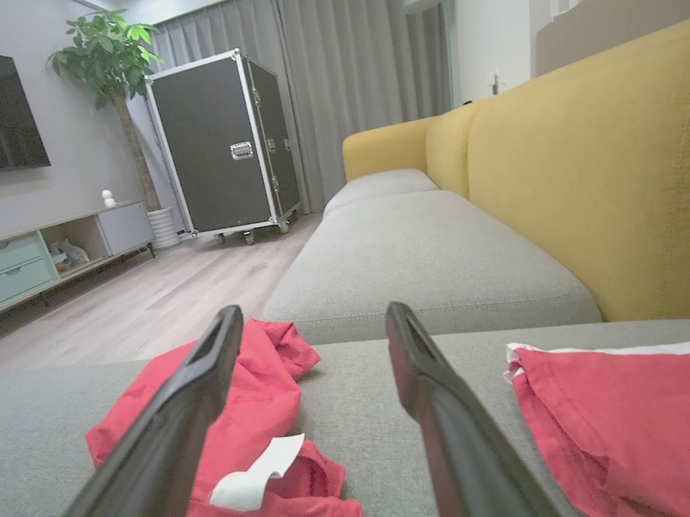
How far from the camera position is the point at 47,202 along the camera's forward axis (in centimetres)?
229.9

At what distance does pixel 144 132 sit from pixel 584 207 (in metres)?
3.765

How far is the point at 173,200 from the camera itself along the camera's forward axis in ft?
12.055

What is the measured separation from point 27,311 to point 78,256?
486 millimetres

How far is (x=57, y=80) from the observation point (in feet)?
8.262

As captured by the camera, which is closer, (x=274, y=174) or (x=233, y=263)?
(x=233, y=263)

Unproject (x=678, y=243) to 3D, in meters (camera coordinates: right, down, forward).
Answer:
(0.416, -0.019, 0.473)

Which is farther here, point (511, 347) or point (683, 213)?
point (683, 213)

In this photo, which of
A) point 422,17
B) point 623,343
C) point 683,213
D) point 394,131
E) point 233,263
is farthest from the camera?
point 422,17

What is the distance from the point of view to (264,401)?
0.282 m

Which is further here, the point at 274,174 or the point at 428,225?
the point at 274,174

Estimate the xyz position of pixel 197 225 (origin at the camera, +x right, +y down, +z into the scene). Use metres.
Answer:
(-1.147, -0.255, 2.682)

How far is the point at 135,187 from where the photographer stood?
3.214 m

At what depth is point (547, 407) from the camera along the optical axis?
0.225m

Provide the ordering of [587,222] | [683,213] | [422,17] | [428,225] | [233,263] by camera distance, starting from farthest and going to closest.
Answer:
[422,17], [233,263], [428,225], [587,222], [683,213]

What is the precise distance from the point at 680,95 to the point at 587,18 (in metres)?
0.948

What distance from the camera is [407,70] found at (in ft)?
10.826

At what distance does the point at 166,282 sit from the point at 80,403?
194.1 centimetres

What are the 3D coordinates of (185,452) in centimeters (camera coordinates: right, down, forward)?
(-3.0, 3.7, 6.2)

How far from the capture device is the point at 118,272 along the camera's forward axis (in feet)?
8.393

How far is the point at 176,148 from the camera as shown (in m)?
2.526

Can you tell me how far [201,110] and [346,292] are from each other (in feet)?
7.674

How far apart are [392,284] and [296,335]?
28.0 centimetres
